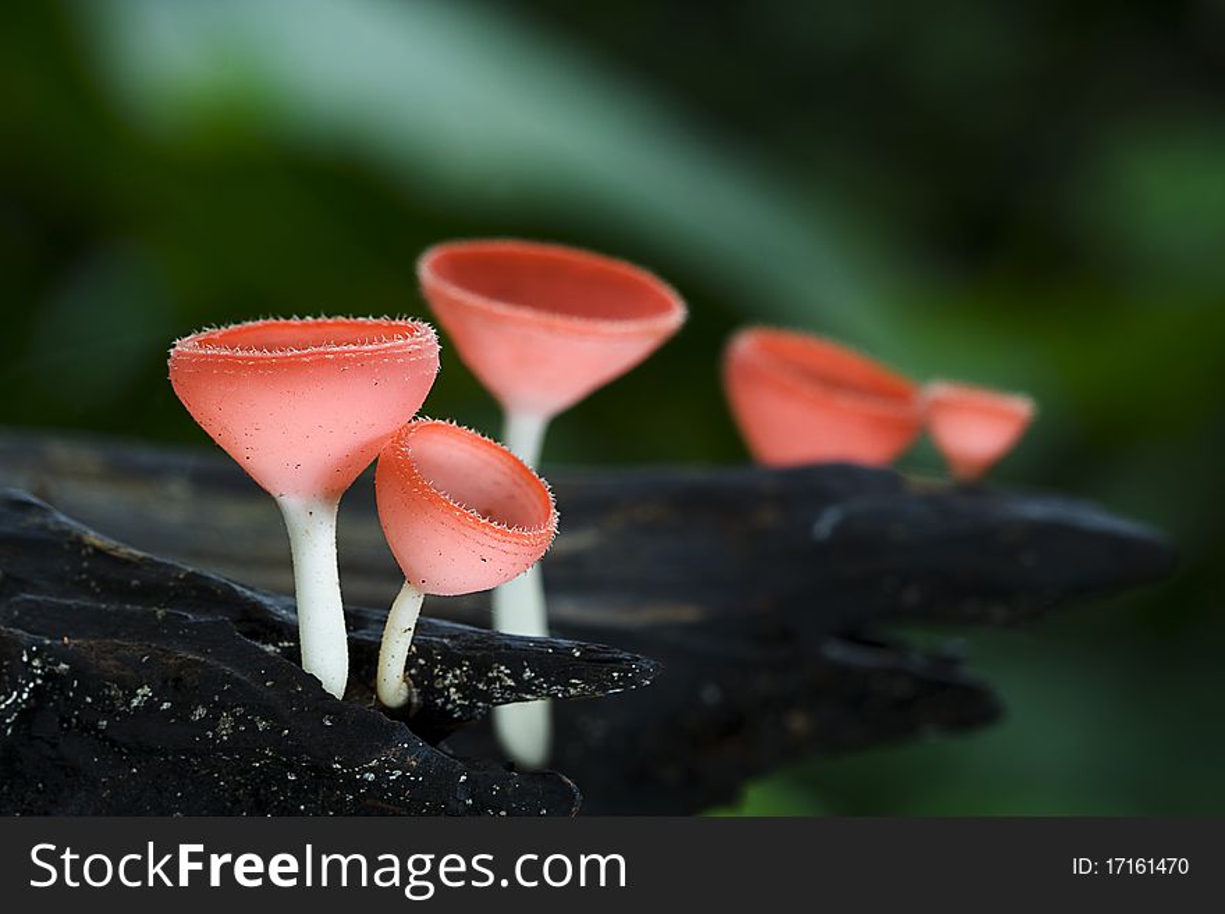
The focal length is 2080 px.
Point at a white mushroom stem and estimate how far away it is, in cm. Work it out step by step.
Pixel: (524, 618)
Endpoints: (524, 415), (524, 765)
Apparent span = 765 - 415 = 350 px
Physical span ≈ 3.3 cm
Distance from the camera = focal length × physical span / apparent span = 2080 × 3.3 / 350 = 19.6 cm
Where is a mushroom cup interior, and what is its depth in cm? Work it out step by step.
Pixel: (556, 280)
Endpoints: (428, 260), (681, 305)
Apparent span = √((681 - 428)² + (305 - 260)²) = 257 px
Physical span ≈ 2.5 cm
Distance from the camera = focal length × physical span / apparent span = 2080 × 2.5 / 257 = 20.2 cm
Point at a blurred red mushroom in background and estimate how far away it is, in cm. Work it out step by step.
Pixel: (543, 373)
Endpoints: (522, 761), (547, 248)
Apparent span = √((547 - 522)² + (761 - 248)²) = 514 px
Physical span ≈ 4.7 cm
Distance from the camera = focal length × physical span / apparent span = 2080 × 4.7 / 514 = 19.0 cm
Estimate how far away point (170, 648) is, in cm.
16.0
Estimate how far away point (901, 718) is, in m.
0.22
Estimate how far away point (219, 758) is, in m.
0.16
